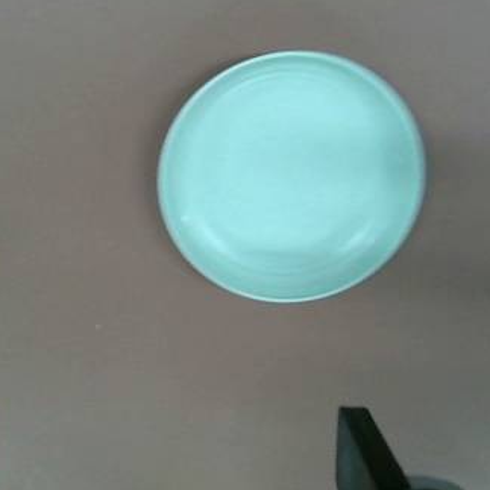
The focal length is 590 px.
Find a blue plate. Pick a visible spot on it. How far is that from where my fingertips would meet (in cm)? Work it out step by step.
Where the fingertips would meet: pixel (169, 419), depth ≈ 16.4 cm
Blue plate: pixel (290, 169), depth ≈ 46.2 cm
Forward = object depth − fingertip depth = 46.2 − 16.4 = 29.8 cm
Right of the fingertips ≈ 7.5 cm
Down from the fingertips ≈ -8.8 cm
Distance = √(forward² + right² + down²) = √(29.8² + 7.5² + (-8.8)²) = 32.0 cm
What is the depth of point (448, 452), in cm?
55.2
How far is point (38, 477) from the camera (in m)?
0.58
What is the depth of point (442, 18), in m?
0.43
